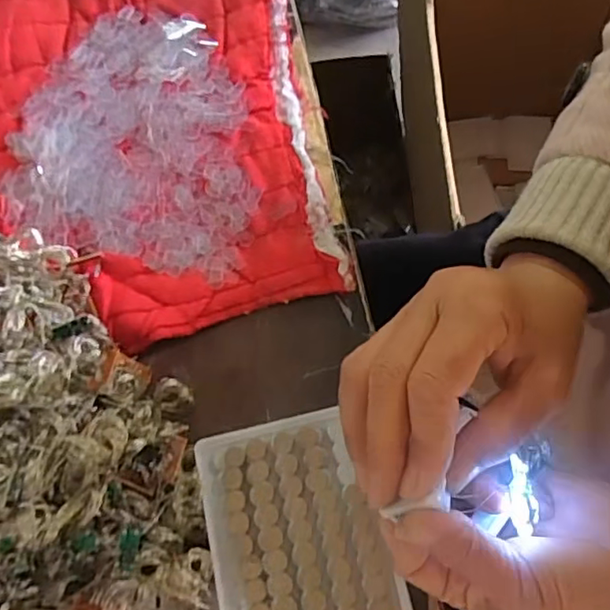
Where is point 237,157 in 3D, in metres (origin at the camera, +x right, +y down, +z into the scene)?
(-0.039, -0.093, 0.389)

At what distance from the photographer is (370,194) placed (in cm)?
106.5

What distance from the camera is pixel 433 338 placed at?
222mm

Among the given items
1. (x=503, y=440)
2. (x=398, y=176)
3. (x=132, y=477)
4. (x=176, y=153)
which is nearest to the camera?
(x=503, y=440)

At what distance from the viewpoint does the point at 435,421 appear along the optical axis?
0.690ft

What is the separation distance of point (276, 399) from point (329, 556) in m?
0.093

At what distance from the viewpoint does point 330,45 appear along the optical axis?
1.318 m

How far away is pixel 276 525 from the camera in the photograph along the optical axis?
0.303 metres

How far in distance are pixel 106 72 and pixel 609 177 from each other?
0.328m

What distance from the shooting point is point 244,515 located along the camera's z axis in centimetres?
30.8

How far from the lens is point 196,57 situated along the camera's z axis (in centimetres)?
40.9

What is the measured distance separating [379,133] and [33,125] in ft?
2.321

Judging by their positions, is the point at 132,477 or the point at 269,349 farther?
the point at 269,349

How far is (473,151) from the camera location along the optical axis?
112.0 centimetres

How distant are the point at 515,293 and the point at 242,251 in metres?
0.192

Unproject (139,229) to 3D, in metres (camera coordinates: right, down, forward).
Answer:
(-0.098, -0.045, 0.382)

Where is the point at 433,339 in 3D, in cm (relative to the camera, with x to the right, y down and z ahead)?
(5.1, 1.4, 22.2)

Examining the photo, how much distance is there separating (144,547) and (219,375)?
0.100m

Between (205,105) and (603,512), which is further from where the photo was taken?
(205,105)

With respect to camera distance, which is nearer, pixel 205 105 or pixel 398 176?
pixel 205 105

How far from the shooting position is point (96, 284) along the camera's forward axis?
1.220 ft

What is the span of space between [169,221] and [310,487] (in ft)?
0.611

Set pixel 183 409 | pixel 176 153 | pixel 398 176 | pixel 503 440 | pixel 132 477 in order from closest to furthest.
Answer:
pixel 503 440, pixel 132 477, pixel 183 409, pixel 176 153, pixel 398 176
